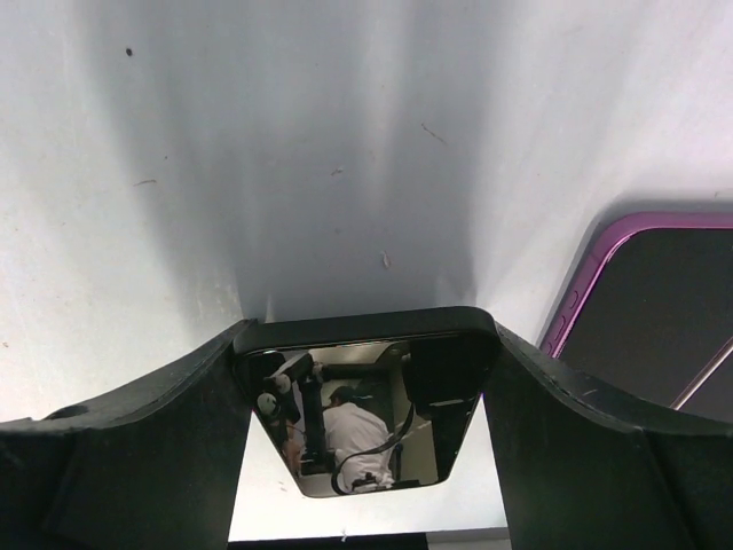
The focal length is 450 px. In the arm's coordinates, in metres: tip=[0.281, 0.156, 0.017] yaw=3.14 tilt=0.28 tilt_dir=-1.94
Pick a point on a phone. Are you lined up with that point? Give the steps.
Phone: at (368, 401)
Spot straight below the gripper: (368, 329)
Gap right in the picture ≈ -0.002 m
Gap up in the picture ≈ -0.019 m
Picture right, in the arm's axes = (cos(yaw), sin(yaw)) = (cos(3.14), sin(3.14)) = (-1.000, 0.002)
Picture up, in the arm's axes = (-sin(yaw), cos(yaw)) = (-0.002, -1.000)
Move = gap right · picture right + gap up · picture up = -0.002 · (-1.000, 0.002) + (-0.019) · (-0.002, -1.000) = (0.002, 0.019) m
Goal = tip + move = (0.281, 0.156) + (0.002, 0.019) = (0.283, 0.175) m
Length of the move = √(0.002² + 0.019²) = 0.019 m
Lined up (within 0.02 m)? 0.019 < 0.02, so yes
